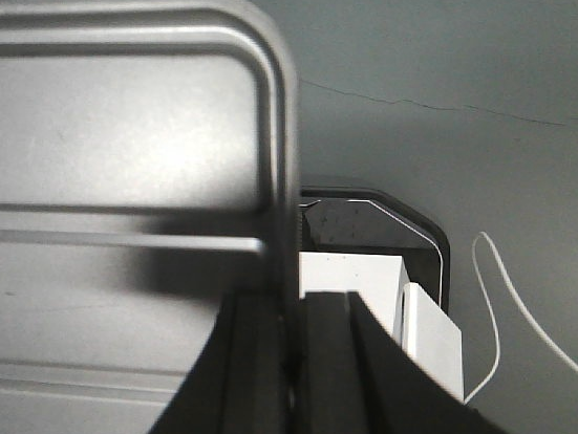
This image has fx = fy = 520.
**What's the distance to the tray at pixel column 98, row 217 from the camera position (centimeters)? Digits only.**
12.7

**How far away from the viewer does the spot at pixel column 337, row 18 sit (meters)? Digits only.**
0.943

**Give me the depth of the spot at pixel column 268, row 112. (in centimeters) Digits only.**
12.2

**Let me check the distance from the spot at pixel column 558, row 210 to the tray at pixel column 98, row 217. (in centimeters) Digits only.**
100.2

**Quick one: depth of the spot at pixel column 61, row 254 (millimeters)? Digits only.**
133

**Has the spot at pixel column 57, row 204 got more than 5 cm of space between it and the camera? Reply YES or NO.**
YES

